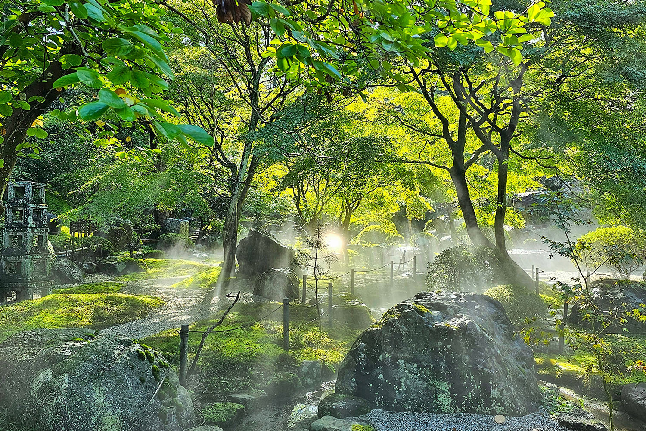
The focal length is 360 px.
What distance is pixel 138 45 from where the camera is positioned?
1771mm

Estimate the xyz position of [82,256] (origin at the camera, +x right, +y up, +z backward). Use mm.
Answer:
(-11655, -1993, -17359)

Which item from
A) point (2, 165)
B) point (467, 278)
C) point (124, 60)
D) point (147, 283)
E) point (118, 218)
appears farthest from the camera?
point (118, 218)

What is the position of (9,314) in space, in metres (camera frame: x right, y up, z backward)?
(-7.56, -2.40, -8.65)

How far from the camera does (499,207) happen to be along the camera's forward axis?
12625mm

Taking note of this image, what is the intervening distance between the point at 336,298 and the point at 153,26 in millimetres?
9478

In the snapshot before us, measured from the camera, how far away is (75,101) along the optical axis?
1487 centimetres

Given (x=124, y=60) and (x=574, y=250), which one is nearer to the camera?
(x=124, y=60)

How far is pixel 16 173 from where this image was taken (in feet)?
66.2

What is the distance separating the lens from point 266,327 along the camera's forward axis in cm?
866

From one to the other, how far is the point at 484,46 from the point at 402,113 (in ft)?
44.3

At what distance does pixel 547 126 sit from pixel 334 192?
8269mm

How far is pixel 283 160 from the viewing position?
1232cm

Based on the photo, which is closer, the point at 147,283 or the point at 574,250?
the point at 574,250

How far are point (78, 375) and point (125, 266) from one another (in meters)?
16.2

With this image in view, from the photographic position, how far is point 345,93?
297 cm

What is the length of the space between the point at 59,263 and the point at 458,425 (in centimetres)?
1571

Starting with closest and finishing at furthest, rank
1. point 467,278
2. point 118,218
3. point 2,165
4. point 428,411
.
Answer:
1. point 2,165
2. point 428,411
3. point 467,278
4. point 118,218

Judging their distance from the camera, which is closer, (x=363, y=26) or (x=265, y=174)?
(x=363, y=26)

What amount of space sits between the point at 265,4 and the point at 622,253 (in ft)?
20.9

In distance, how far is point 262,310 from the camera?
10.0 m

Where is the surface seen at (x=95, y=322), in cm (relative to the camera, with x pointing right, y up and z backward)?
(-592, -278, -932)

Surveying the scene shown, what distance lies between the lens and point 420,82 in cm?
1240
